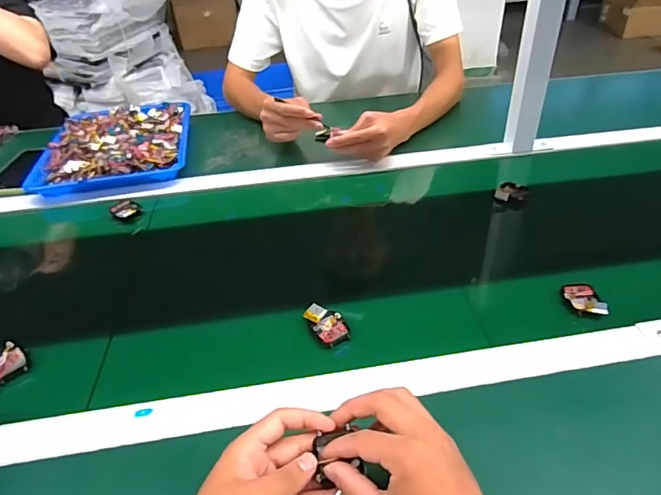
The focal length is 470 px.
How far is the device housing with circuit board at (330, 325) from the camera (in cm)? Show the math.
Endpoints: (313, 302), (336, 345)
True size ≈ 5.5 cm
Apparent size = √((336 - 313)² + (345 - 302)²) = 49 px
Depth = focal length × true size / apparent size = 470 × 5.5 / 49 = 52.8 cm
